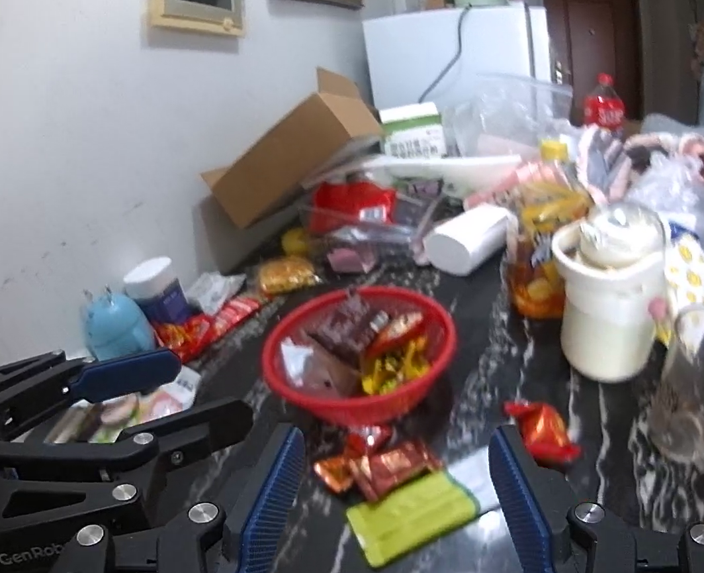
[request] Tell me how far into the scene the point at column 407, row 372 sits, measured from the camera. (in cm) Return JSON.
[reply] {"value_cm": 35.1}
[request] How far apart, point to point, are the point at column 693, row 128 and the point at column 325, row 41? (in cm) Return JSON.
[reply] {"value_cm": 92.1}
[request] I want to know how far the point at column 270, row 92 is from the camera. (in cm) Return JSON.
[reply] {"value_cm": 80.0}
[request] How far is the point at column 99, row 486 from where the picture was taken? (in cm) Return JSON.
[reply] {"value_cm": 8.4}
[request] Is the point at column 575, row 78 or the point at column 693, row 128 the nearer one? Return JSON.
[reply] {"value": "point at column 693, row 128"}
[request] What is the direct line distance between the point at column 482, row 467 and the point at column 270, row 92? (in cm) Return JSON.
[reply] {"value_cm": 81.3}
